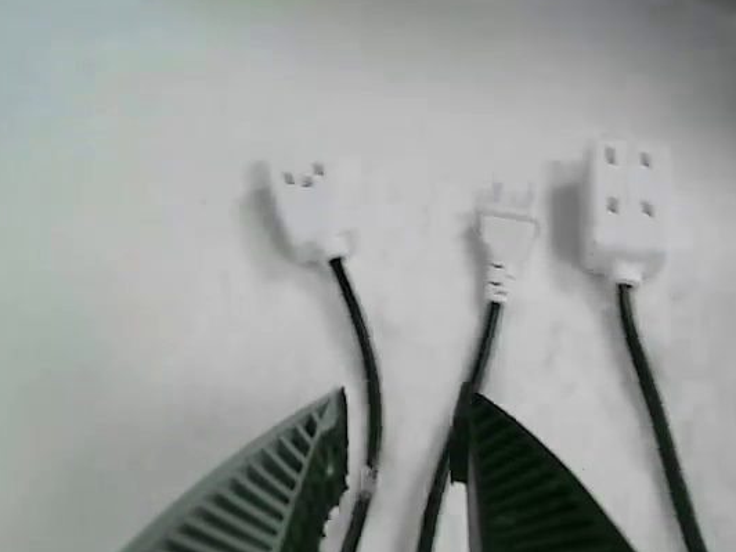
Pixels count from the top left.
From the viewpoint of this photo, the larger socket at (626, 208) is 8in away.
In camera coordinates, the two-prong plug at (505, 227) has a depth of 8in.
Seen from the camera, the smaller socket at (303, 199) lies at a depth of 8in.
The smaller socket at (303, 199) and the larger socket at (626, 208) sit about 4in from each other.
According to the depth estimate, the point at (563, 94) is 10in from the camera.
